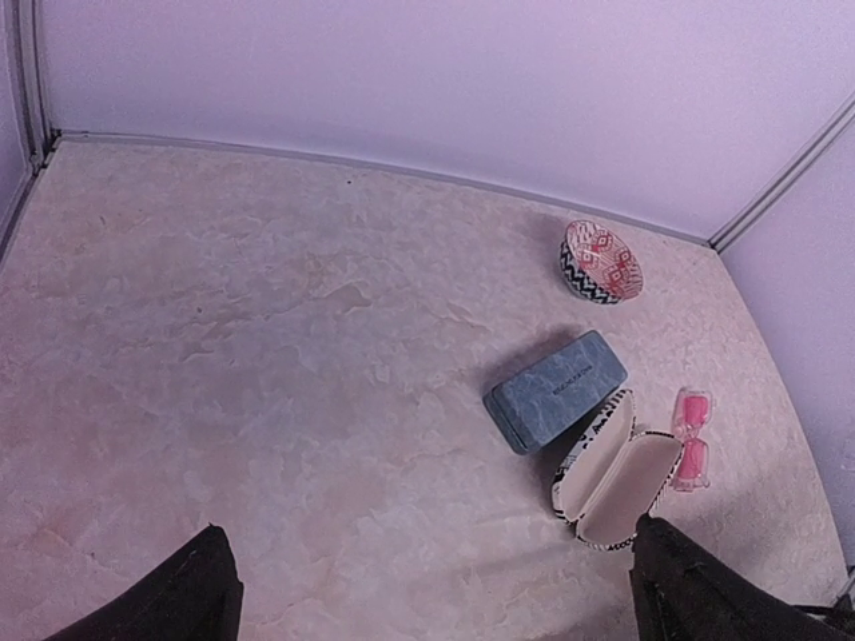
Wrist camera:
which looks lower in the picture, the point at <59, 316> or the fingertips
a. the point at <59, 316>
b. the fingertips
b.
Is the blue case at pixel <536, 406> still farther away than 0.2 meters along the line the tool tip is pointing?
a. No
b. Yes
b.
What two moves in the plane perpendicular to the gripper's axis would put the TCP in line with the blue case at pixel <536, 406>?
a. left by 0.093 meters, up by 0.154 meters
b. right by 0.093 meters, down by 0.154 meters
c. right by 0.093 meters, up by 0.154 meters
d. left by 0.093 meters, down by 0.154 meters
b.
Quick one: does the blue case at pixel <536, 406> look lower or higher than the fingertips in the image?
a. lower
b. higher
b.
